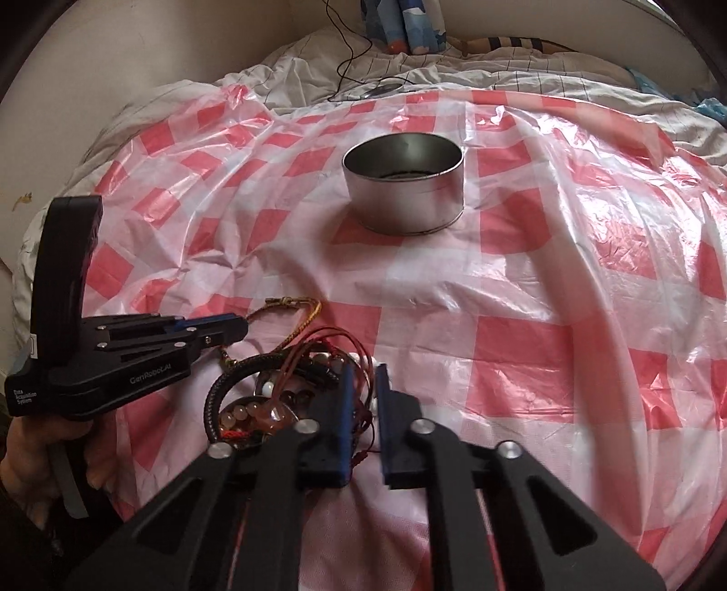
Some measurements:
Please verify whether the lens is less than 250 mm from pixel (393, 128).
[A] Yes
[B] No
B

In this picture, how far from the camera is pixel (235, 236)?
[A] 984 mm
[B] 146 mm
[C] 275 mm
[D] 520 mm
C

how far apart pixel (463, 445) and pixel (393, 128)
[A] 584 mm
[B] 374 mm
B

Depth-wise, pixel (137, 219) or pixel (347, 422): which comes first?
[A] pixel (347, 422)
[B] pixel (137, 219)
A

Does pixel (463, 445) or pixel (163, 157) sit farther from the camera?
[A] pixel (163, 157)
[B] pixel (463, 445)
A

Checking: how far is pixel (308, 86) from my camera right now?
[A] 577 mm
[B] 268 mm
A

